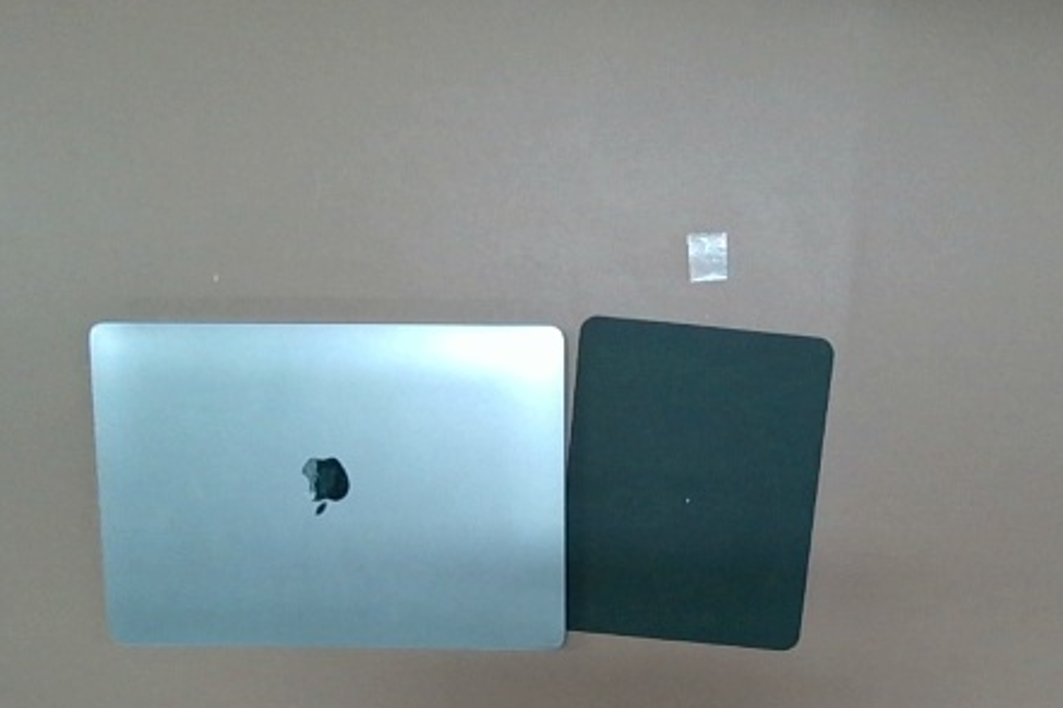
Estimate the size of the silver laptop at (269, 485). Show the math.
True size ≈ 30.1 cm
Endpoints: (100, 484), (563, 488)
Apparent size = sqrt((563 - 100)^2 + (488 - 484)^2) = 463 px
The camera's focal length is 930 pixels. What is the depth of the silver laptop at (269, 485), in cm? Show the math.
Distance from the camera = focal length * true size / apparent size = 930 * 30.1 / 463 = 60.5 cm
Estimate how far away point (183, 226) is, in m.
0.588
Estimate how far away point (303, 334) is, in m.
0.582
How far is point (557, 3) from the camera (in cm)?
57.0
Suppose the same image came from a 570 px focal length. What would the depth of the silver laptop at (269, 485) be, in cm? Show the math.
Distance from the camera = focal length * true size / apparent size = 570 * 30.1 / 463 = 37.1 cm
